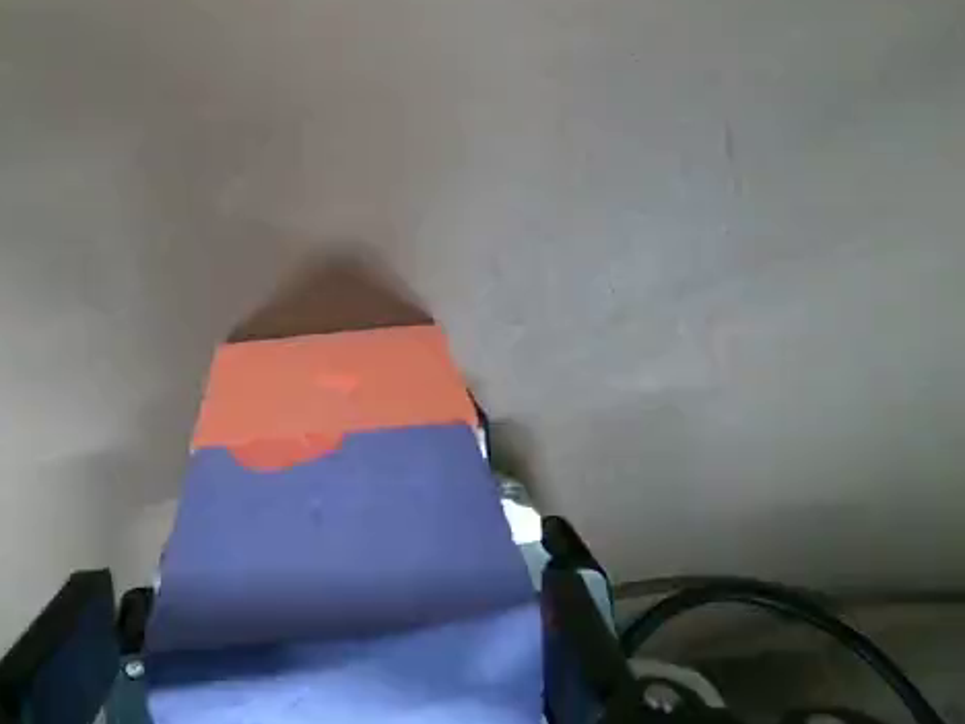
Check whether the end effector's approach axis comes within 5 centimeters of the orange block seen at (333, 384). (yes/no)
yes
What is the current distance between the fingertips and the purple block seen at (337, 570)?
3.0 centimeters
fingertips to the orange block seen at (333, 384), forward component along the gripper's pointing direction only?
3.9 centimeters
